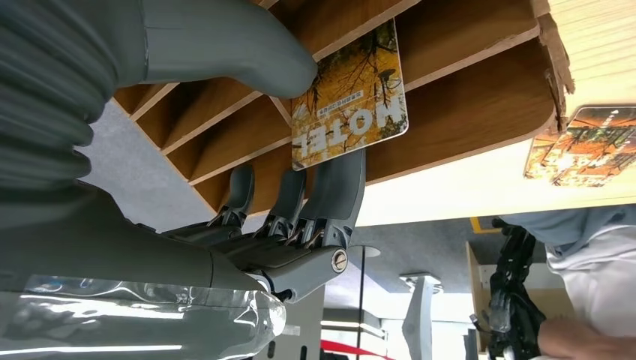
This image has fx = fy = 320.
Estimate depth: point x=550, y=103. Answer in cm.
10.6 cm
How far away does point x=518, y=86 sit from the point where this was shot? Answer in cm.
11.7 cm
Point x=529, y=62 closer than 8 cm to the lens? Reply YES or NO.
NO
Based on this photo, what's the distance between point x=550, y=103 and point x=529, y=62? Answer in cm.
2.1 cm
